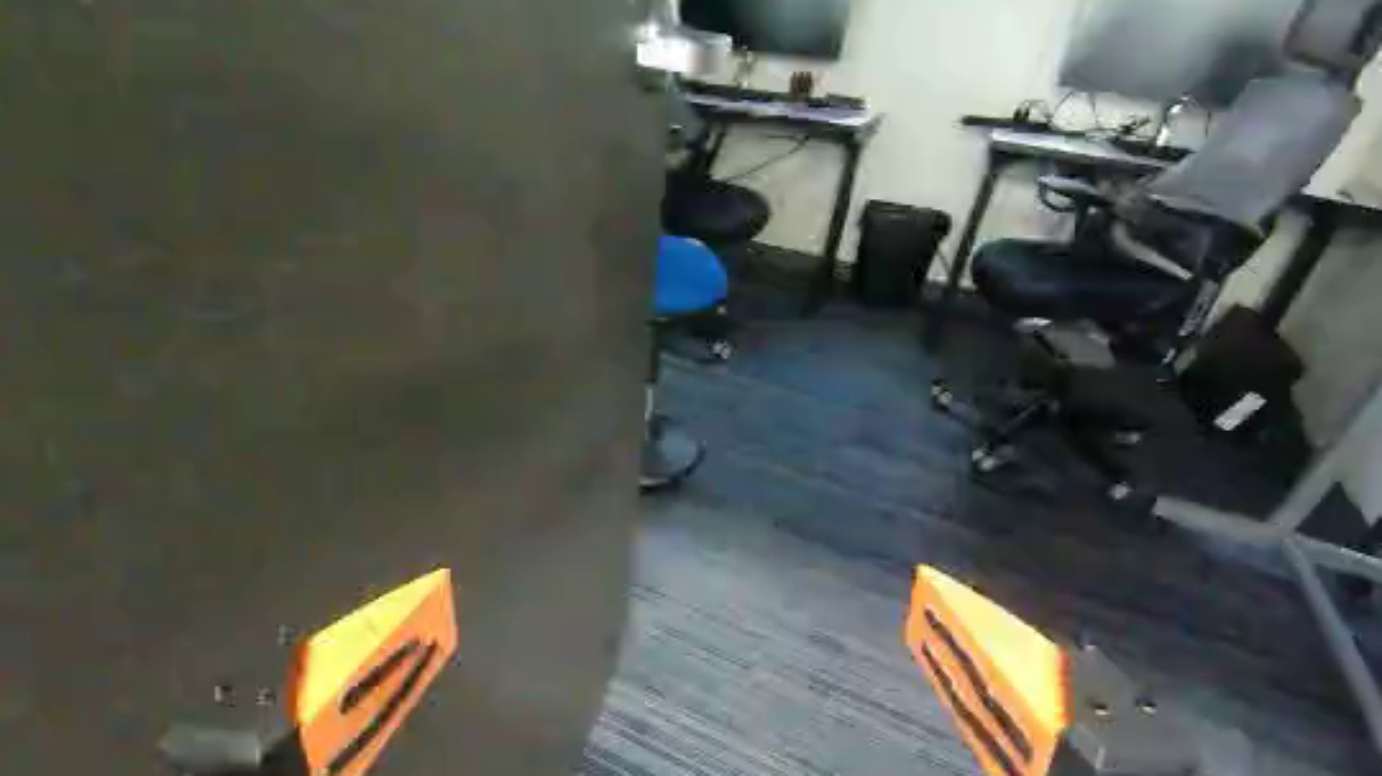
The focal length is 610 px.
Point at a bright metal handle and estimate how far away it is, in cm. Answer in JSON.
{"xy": [687, 49], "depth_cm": 54.0}
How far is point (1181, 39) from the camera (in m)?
2.018
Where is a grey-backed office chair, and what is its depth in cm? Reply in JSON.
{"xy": [1247, 152], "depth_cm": 143.4}
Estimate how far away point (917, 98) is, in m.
2.534
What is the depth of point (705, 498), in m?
1.566
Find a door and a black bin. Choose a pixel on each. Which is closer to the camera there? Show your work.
Door: pixel (236, 295), depth ≈ 22.0 cm
Black bin: pixel (902, 254), depth ≈ 265.6 cm
Comparison: 22.0 < 265.6
Closer to the camera: door
